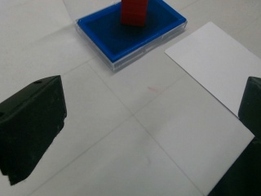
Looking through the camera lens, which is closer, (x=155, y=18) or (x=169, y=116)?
(x=169, y=116)

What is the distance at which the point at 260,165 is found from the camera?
0.18 meters

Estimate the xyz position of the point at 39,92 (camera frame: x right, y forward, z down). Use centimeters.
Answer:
(-3.6, 7.2, -0.2)

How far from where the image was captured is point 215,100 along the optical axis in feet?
0.69

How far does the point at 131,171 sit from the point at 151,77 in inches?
4.46

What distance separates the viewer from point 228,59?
0.799ft

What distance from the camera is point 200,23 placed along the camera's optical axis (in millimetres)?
275

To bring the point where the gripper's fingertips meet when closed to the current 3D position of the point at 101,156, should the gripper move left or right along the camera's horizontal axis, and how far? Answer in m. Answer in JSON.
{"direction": "left", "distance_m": 0.039}

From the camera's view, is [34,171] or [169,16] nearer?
[34,171]

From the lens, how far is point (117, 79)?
8.59 inches

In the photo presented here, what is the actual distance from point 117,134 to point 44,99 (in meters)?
0.12

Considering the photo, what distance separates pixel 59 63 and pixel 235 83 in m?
0.23

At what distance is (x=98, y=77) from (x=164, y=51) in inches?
3.79

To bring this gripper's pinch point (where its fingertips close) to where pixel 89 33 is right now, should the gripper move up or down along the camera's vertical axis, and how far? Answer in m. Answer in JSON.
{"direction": "up", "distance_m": 0.079}

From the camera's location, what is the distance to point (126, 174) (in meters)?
0.17

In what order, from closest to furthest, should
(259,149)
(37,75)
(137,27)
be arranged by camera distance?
(259,149) → (37,75) → (137,27)

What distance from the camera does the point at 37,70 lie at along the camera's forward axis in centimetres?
21.8

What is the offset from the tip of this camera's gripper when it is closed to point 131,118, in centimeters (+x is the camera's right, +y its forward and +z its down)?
(-1.0, 8.8, 2.7)

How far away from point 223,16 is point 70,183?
0.33m

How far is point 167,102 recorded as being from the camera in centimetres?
20.7

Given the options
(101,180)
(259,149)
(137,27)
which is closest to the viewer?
(101,180)

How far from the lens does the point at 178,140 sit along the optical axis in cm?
18.6

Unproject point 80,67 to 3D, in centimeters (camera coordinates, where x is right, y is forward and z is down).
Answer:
(-6.2, 22.4, -3.8)

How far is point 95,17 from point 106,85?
0.334ft

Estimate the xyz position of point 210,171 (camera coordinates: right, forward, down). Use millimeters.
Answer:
(81, 173, 74)

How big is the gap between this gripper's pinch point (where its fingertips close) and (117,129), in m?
0.09
